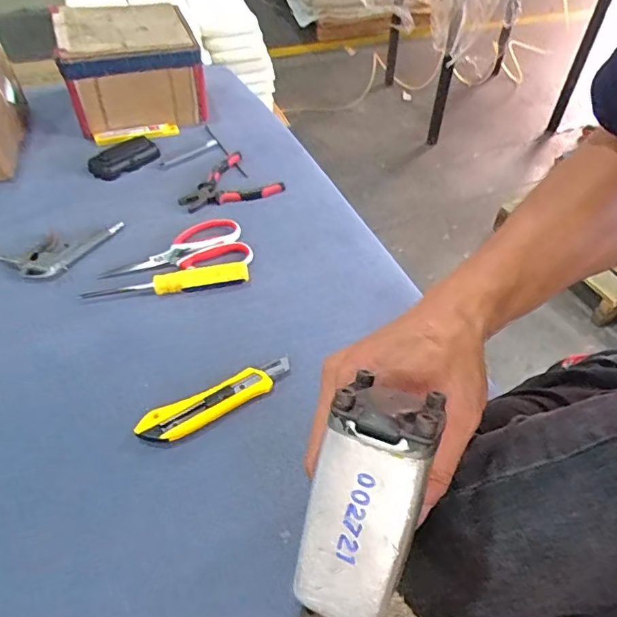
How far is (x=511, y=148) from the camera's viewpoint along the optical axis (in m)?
2.404

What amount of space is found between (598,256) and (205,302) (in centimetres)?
43.8

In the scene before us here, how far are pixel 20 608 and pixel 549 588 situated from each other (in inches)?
15.94

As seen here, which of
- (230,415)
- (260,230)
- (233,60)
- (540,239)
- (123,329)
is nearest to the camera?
(540,239)

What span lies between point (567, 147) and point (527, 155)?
0.214 meters

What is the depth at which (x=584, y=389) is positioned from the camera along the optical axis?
49.4 cm

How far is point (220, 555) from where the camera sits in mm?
428

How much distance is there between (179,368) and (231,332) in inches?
2.88

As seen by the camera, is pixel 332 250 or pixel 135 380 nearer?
pixel 135 380

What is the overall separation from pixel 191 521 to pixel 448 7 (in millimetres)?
2002

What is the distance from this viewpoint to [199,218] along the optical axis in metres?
0.733

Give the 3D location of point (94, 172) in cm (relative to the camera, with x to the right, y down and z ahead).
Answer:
(-33.1, -21.1, 80.5)

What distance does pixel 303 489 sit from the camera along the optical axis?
1.564 feet

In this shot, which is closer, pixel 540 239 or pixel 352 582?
pixel 352 582

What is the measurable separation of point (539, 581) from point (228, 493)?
26.5cm

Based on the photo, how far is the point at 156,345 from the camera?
0.587 m

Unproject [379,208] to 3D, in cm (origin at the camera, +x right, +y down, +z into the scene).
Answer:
(28.8, -40.6, 208.0)

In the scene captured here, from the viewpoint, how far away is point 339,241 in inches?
29.29

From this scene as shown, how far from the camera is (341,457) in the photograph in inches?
7.37

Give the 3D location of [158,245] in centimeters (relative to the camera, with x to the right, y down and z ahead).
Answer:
(-20.6, -8.6, 71.1)

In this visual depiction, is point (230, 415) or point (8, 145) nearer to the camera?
point (230, 415)

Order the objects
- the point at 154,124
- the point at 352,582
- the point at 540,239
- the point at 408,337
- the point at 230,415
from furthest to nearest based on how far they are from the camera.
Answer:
the point at 154,124
the point at 230,415
the point at 540,239
the point at 408,337
the point at 352,582

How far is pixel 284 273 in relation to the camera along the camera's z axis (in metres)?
0.678
